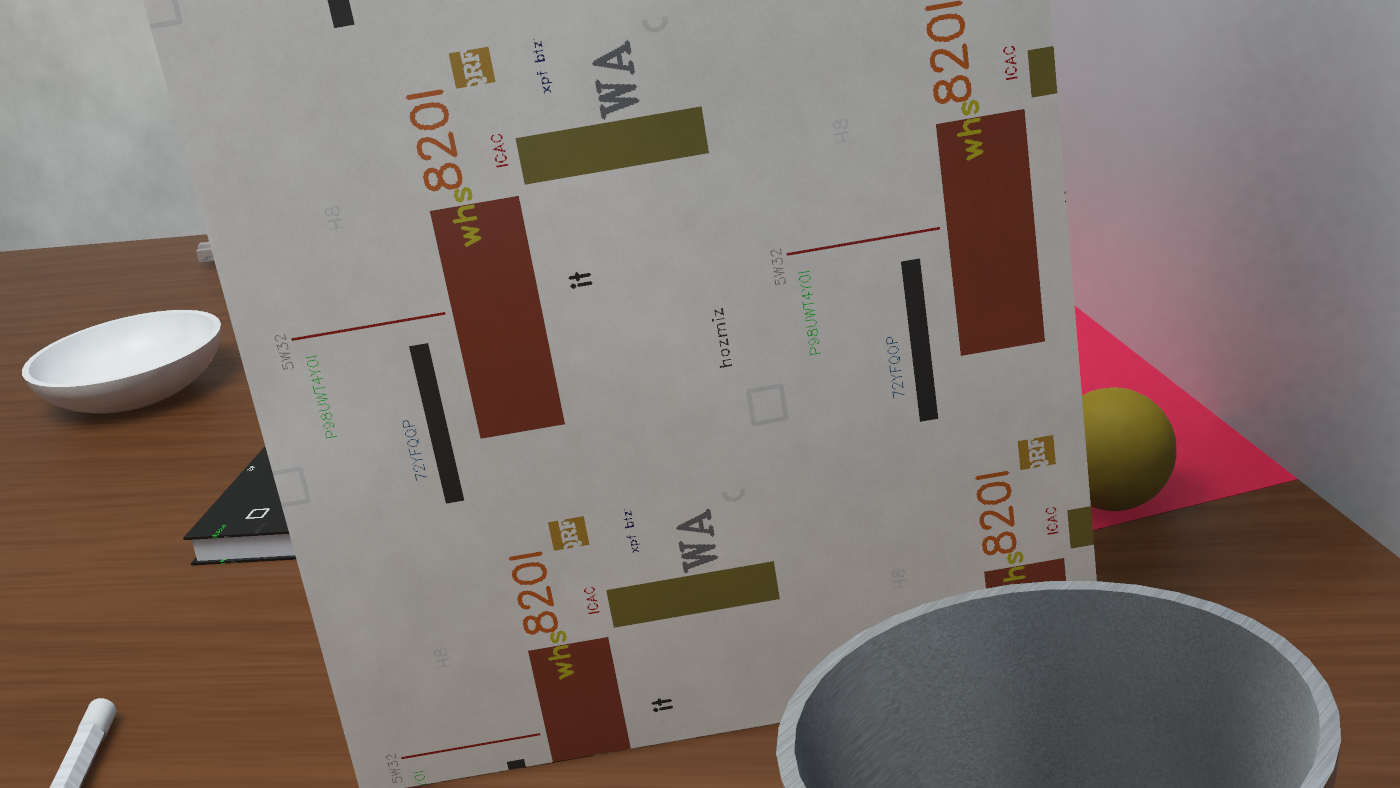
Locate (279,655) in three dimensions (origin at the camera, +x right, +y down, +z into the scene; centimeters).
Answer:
(-13.7, 8.5, 58.7)

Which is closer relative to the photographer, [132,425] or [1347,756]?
[1347,756]

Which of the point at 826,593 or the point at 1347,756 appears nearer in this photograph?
the point at 1347,756

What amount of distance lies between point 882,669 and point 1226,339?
0.334 metres

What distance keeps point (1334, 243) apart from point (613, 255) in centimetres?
22.3

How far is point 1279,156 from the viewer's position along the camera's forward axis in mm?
552

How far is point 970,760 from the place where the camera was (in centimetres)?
33.9

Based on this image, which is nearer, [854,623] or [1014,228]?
[1014,228]

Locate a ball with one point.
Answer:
[1126,448]

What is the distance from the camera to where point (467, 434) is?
0.465 metres

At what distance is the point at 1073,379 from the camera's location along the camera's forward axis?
472 millimetres

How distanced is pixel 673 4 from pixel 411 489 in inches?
5.60

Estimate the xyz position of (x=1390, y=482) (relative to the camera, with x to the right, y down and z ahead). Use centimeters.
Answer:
(20.2, 2.6, 53.0)

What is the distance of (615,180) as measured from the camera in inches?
17.43

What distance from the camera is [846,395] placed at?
46.9 cm

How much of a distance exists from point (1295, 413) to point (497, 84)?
0.293m

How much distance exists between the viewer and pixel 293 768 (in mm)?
524

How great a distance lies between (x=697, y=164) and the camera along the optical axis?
443mm
